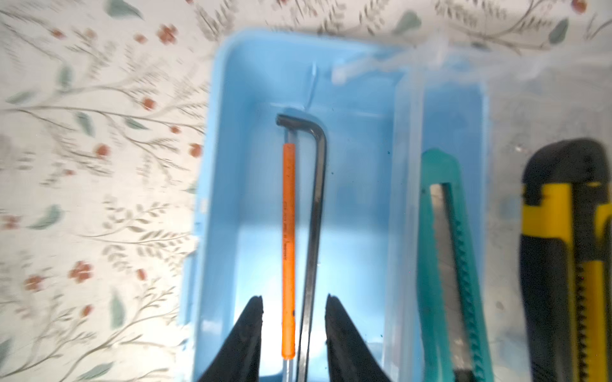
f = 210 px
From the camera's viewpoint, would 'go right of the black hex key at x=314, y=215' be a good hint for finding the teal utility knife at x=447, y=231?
yes
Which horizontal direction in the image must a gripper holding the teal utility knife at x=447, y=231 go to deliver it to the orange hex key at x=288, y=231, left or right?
left
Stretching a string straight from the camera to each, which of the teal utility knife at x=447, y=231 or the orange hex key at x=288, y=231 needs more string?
the orange hex key
